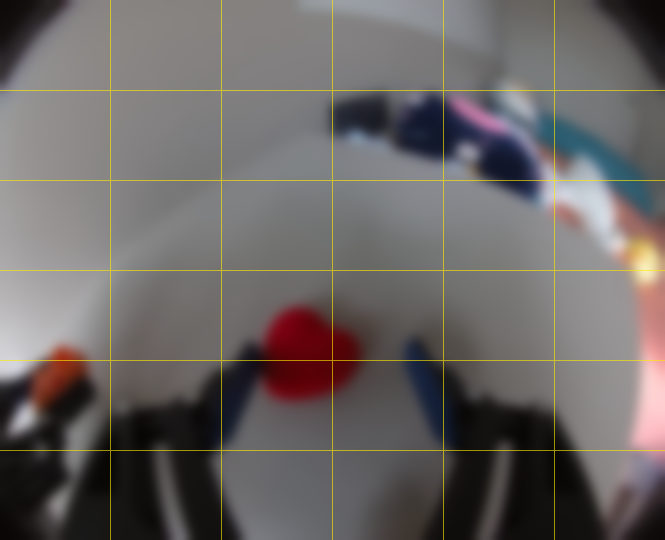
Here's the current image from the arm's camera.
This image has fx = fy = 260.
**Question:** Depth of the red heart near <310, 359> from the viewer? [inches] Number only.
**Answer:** 4

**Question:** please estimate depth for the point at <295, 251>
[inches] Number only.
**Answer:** 7

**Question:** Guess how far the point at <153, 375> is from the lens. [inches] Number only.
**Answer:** 5

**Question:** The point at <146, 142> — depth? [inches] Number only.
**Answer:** 7

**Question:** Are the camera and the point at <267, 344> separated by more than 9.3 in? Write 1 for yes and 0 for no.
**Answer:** 0

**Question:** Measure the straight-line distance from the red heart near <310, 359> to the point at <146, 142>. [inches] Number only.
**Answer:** 11

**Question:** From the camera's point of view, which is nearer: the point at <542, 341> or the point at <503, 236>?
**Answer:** point at <542, 341>

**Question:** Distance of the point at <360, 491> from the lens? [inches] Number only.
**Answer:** 3

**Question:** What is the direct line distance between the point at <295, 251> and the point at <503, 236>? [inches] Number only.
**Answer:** 7

